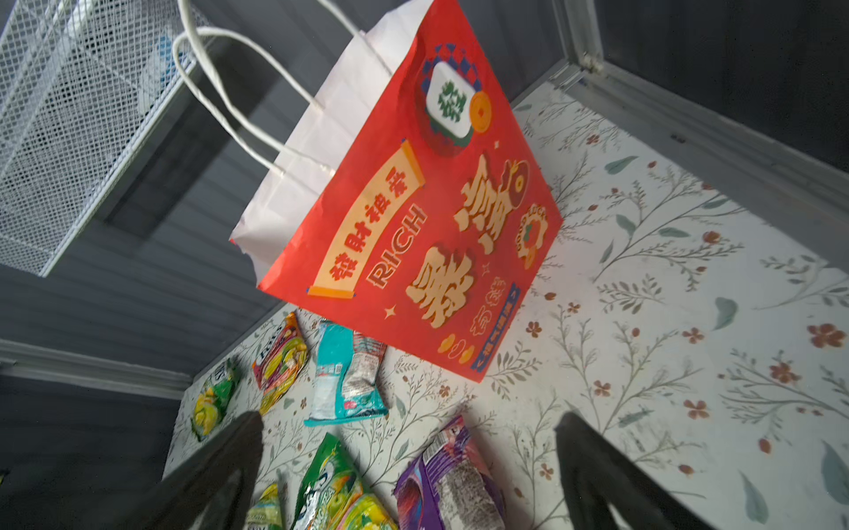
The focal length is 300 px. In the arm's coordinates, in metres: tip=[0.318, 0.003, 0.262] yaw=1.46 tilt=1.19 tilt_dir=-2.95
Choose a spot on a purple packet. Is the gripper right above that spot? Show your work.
Purple packet: at (450, 482)
Where the gripper would land: (582, 469)
Offset right in the image ≈ -0.107 m
Offset up in the image ≈ -0.010 m
Image right, in the arm's axes = (cos(yaw), sin(yaw)) = (cos(1.46), sin(1.46)) = (0.111, 0.994)
Image up, in the arm's axes = (-sin(yaw), cos(yaw)) = (-0.994, 0.111)
Move = offset right × image right + offset up × image up = -0.107 × (0.111, 0.994) + (-0.010) × (-0.994, 0.111) = (-0.002, -0.107) m
Target = tip + move = (0.318, 0.003) + (-0.002, -0.107) = (0.316, -0.104) m
Distance to move = √((-0.002)² + (-0.107)²) = 0.107 m
Lined up (within 0.02 m)? 0.107 ≥ 0.02, so no
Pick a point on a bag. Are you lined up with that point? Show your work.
Bag: at (413, 220)
Where the gripper would land: (582, 469)
Offset right in the image ≈ -0.027 m
Offset up in the image ≈ 0.129 m
Image right, in the arm's axes = (cos(yaw), sin(yaw)) = (cos(1.46), sin(1.46)) = (0.111, 0.994)
Image up, in the arm's axes = (-sin(yaw), cos(yaw)) = (-0.994, 0.111)
Move = offset right × image right + offset up × image up = -0.027 × (0.111, 0.994) + 0.129 × (-0.994, 0.111) = (-0.131, -0.013) m
Target = tip + move = (0.318, 0.003) + (-0.131, -0.013) = (0.187, -0.010) m
Distance to move = √((-0.131)² + (-0.013)²) = 0.132 m
Lined up (within 0.02 m)? 0.132 ≥ 0.02, so no
